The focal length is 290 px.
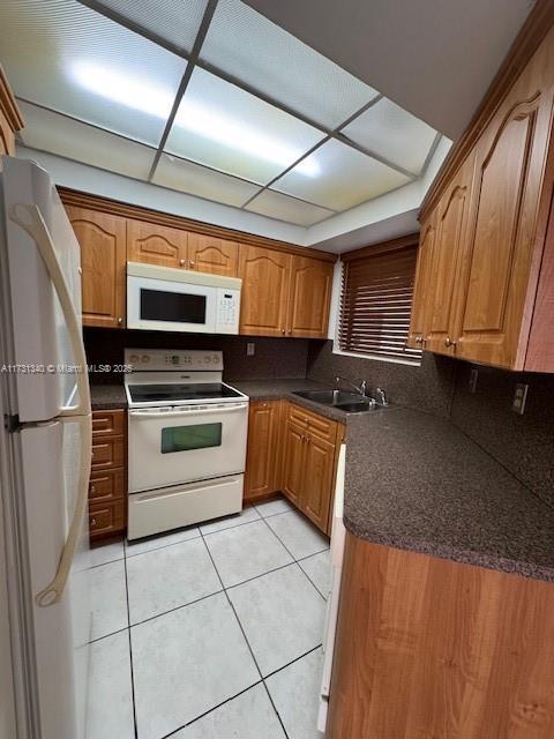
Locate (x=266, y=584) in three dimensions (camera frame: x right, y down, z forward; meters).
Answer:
(-0.06, 1.22, 1.66)

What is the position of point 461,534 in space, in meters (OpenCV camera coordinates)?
(0.48, 0.43, 0.76)

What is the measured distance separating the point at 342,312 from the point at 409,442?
5.41ft

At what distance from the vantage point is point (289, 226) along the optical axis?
2.52 m

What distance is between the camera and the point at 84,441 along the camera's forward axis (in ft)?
2.56

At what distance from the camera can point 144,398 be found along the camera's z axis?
1.99 metres

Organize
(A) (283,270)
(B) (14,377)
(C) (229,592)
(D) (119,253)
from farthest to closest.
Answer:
(A) (283,270) → (D) (119,253) → (C) (229,592) → (B) (14,377)

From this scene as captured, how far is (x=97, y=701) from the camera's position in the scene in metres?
1.11

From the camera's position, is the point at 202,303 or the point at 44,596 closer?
the point at 44,596

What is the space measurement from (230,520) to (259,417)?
799mm

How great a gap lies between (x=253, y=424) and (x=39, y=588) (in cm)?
163

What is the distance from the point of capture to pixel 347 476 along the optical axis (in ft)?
3.43

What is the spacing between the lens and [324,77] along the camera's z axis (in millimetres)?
1093

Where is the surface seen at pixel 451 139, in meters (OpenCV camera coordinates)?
(0.70, -0.92, 1.17)

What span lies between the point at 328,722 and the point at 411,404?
65.4 inches

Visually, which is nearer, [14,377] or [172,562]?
[14,377]

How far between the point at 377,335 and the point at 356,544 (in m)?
1.95

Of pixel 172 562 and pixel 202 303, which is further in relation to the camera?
pixel 202 303

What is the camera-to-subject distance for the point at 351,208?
6.98ft

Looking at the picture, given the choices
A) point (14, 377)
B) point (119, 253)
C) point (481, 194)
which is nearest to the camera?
point (14, 377)

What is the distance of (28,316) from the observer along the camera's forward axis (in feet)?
2.13

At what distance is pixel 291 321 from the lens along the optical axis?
103 inches

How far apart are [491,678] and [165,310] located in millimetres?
2186
